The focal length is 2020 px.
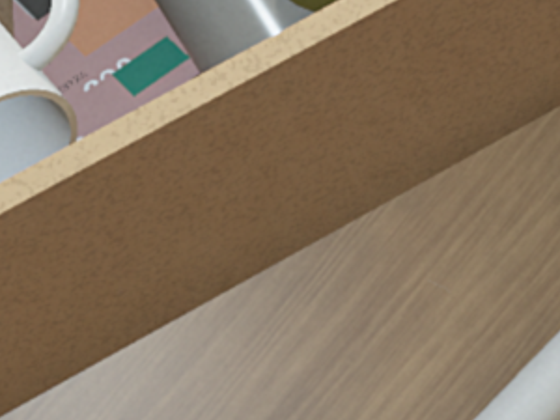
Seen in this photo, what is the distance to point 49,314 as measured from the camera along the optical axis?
76.9cm

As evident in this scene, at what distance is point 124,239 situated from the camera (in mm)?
742

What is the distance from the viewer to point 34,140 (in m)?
0.751

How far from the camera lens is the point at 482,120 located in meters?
0.867

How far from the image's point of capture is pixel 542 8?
0.781 meters
